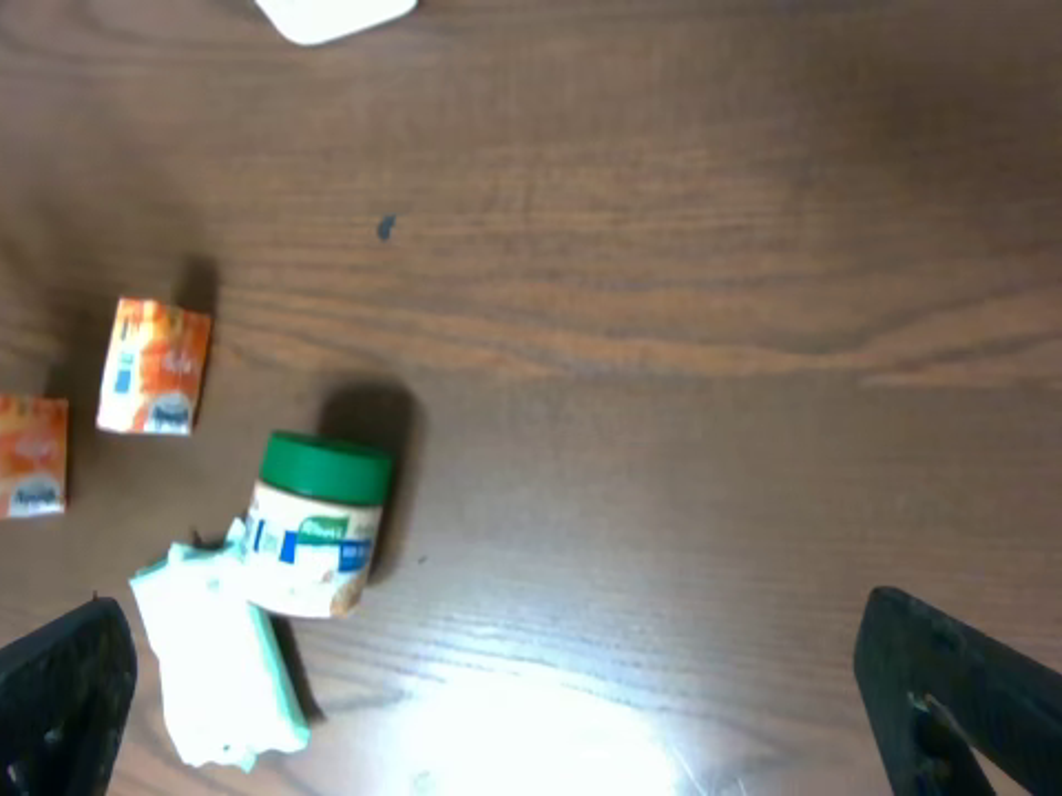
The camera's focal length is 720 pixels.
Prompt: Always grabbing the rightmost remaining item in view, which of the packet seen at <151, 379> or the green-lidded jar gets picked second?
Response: The packet

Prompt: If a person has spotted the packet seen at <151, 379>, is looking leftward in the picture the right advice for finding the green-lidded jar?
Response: No

